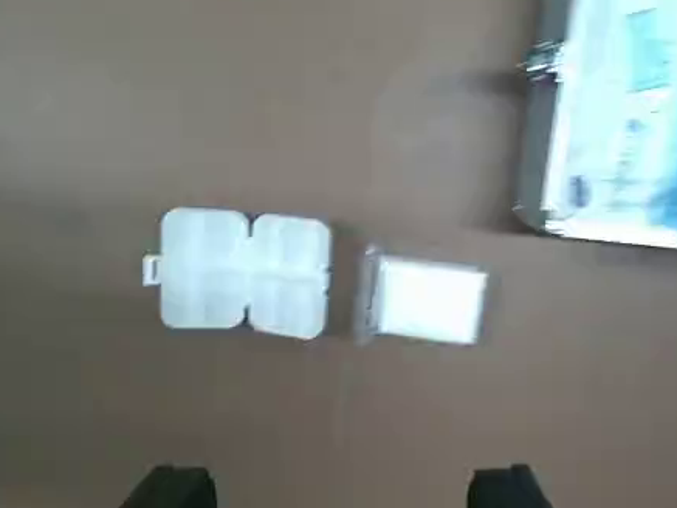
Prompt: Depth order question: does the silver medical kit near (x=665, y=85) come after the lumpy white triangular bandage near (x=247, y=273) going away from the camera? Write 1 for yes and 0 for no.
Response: 0

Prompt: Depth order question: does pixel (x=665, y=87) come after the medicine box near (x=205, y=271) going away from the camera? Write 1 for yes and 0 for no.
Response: 0

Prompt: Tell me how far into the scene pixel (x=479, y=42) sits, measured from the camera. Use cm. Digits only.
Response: 53.5

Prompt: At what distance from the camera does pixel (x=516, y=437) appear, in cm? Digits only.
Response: 57.9

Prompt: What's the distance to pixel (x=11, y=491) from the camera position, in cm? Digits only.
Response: 63.5

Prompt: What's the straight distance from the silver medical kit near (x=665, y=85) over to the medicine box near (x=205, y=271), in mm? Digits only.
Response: 416

